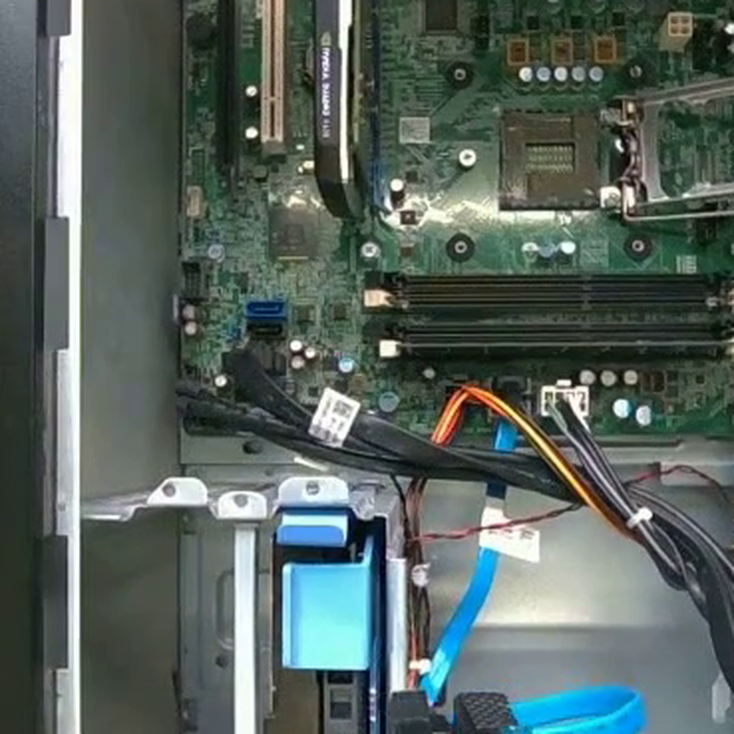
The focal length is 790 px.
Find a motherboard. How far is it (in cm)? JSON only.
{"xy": [422, 166], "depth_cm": 33.8}
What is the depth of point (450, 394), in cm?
31.2
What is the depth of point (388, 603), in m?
0.21
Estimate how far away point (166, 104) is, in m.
0.32
